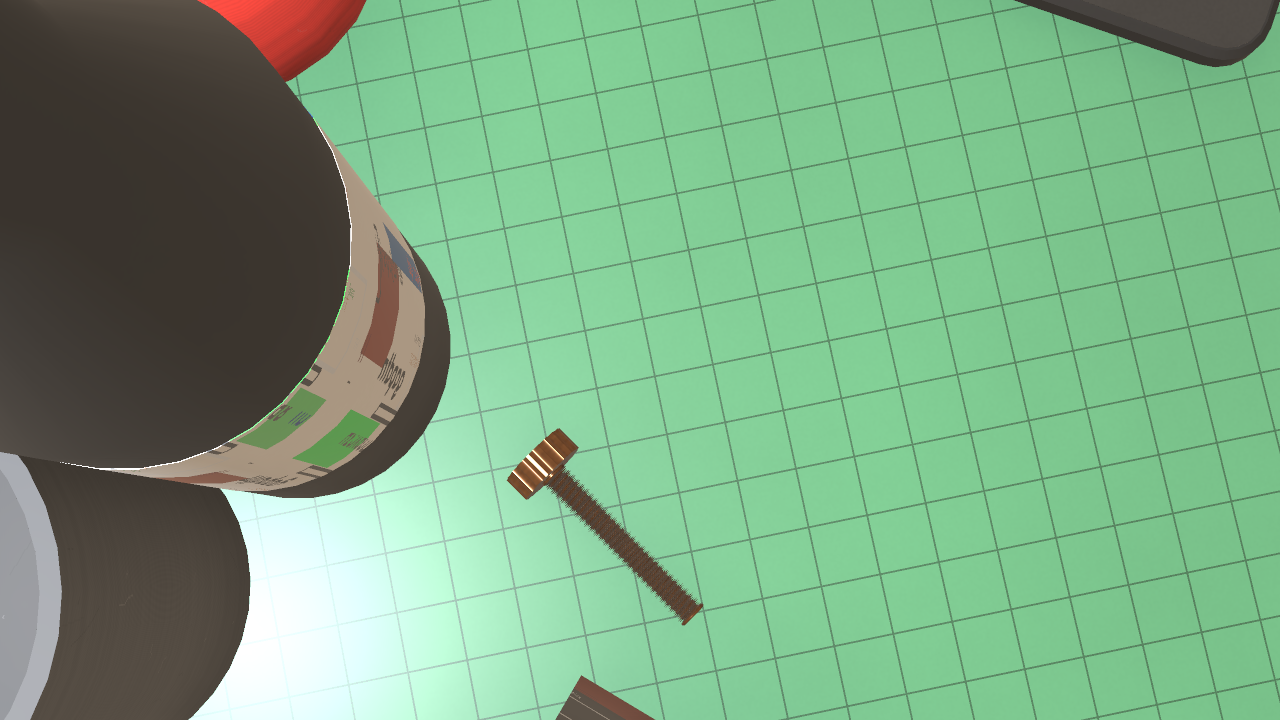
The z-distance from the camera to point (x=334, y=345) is 23 cm.
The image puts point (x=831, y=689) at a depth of 33 cm.
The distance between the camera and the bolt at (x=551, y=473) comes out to 33 cm.
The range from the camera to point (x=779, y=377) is 34 cm.
